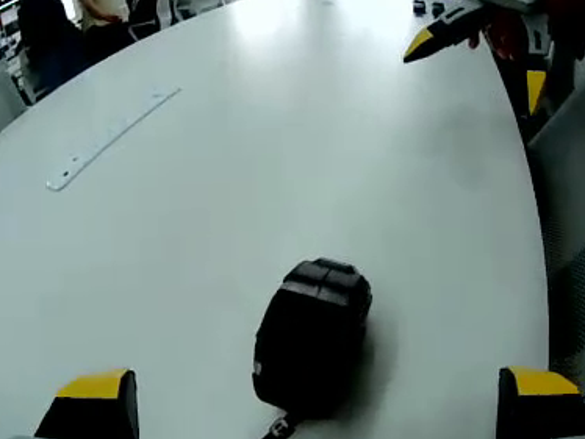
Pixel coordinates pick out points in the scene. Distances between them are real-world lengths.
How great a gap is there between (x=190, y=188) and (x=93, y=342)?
0.19m

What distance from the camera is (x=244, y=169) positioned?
0.36 metres

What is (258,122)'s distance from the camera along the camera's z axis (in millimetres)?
433

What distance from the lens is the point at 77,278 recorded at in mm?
287

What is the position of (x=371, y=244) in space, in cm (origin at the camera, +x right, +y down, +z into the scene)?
(6.4, 2.1, 26.6)

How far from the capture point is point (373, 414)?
17.5cm

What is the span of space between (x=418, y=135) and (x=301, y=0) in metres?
1.13

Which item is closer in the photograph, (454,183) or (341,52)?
(454,183)

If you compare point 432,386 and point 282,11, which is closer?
point 432,386

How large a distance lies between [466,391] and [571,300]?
14.1cm

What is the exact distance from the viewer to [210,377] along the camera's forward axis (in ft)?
0.68

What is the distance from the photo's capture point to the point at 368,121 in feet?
1.31

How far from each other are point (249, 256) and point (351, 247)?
0.09m

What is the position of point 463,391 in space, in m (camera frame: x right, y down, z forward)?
(0.106, 0.112, 0.172)

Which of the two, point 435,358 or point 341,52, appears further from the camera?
point 341,52

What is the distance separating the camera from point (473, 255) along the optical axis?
0.789 feet

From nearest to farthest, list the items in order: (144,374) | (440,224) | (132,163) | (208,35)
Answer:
(144,374), (440,224), (132,163), (208,35)

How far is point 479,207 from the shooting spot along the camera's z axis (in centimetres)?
27.4

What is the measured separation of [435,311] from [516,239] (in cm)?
10.8

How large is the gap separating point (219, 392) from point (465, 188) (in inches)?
11.04

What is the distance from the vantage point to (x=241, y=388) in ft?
0.66

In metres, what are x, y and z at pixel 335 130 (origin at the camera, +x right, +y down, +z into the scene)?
(0.051, -0.109, 0.393)

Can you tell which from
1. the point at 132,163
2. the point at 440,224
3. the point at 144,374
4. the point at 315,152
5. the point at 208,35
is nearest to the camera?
the point at 144,374
